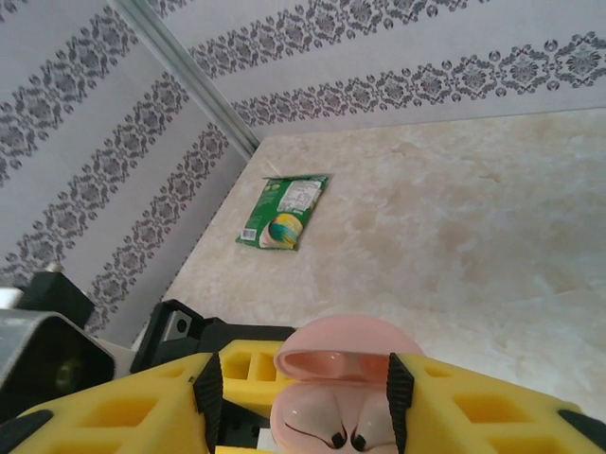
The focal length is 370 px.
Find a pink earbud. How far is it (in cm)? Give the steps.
Position in the image: (312, 415)
Opposite edges: (294, 430), (339, 415)
Size in the image = √((339 − 294)² + (430 − 415)²) = 47 px
Actual size ≈ 1.4 cm
Distance from the camera = focal length × actual size / size in the image = 370 × 1.4 / 47 = 11.0 cm
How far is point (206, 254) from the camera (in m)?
0.710
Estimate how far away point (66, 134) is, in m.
0.606
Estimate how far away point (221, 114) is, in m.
0.811
